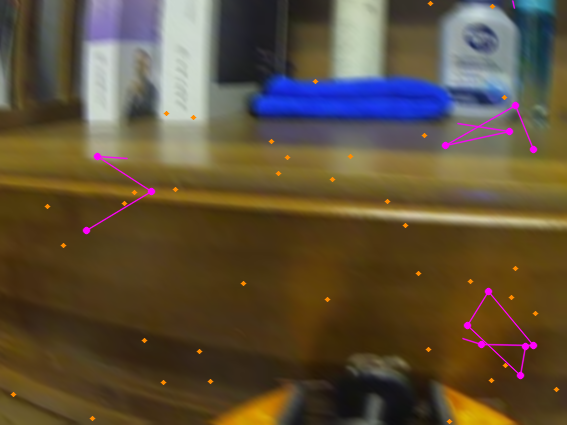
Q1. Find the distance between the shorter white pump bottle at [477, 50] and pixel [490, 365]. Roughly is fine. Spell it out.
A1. Two hundred seventy-five millimetres.

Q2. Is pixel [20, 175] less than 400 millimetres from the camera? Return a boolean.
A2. True

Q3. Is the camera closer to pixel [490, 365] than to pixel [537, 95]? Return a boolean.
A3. True

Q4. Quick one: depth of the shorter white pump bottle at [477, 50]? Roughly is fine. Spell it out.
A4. Three hundred eleven millimetres.

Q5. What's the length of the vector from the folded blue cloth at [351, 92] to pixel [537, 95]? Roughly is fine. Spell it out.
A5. One hundred fifty-seven millimetres.

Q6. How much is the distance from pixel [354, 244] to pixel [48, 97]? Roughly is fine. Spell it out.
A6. Three hundred nine millimetres.

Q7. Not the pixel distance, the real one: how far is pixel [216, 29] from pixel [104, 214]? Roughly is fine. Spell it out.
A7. One hundred ninety-five millimetres.

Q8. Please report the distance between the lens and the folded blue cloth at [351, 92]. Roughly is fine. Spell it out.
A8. Three hundred eight millimetres.

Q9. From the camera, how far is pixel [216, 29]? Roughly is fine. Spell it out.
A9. Two hundred ninety-two millimetres.

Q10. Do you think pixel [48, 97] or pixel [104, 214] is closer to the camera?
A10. Pixel [104, 214].

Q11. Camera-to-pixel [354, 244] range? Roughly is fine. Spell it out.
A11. One hundred thirty-two millimetres.

